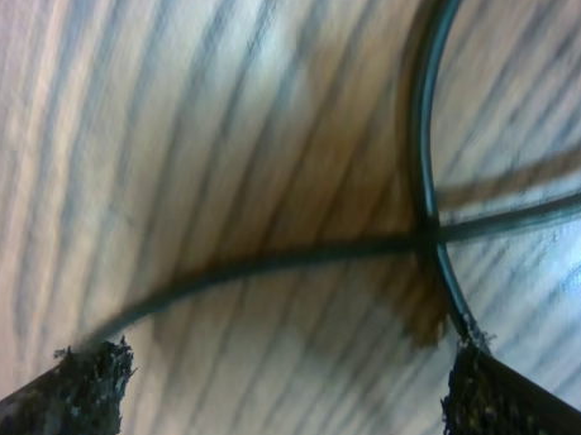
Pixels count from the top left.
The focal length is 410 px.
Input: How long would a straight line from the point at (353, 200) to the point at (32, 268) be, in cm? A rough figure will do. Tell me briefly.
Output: Estimated: 9 centimeters.
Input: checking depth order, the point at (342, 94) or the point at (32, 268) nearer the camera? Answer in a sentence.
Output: The point at (342, 94) sits closer.
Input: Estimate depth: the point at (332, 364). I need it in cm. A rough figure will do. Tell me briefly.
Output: Depth: 11 centimeters.
